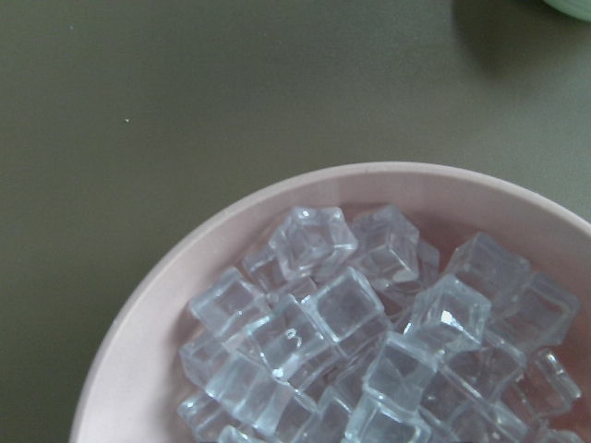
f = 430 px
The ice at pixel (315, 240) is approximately 1.2 inches in width.
